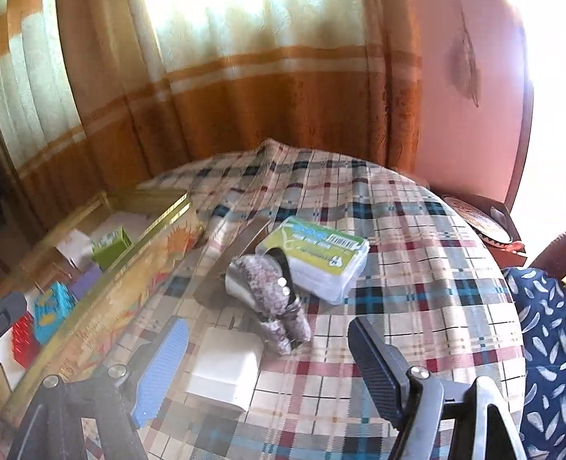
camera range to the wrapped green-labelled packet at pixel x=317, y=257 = 0.180 meters
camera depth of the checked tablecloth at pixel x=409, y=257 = 0.192 meters
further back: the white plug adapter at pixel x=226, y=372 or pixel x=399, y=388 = the white plug adapter at pixel x=226, y=372
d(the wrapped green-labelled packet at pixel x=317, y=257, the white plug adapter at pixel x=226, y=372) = 0.099 meters
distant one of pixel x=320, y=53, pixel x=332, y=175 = pixel x=320, y=53
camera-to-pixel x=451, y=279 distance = 0.162 meters
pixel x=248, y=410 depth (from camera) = 0.116 meters
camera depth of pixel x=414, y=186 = 0.270 meters
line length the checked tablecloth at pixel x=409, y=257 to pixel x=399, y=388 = 0.150 meters
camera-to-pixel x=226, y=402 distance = 0.107 meters
